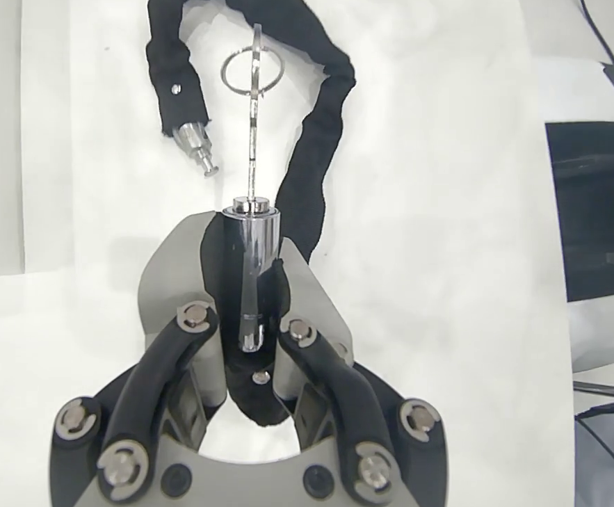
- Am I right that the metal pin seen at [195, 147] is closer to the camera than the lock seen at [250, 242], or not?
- Nope.
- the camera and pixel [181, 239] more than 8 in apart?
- Nope.
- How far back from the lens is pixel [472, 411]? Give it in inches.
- 11 in, roughly.
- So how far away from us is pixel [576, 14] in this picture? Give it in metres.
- Roughly 1.14 m from the viewpoint.
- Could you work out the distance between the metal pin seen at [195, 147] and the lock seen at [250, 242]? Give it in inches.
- About 5 in.
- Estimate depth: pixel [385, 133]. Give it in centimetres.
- The camera is 26 cm from pixel [385, 133].
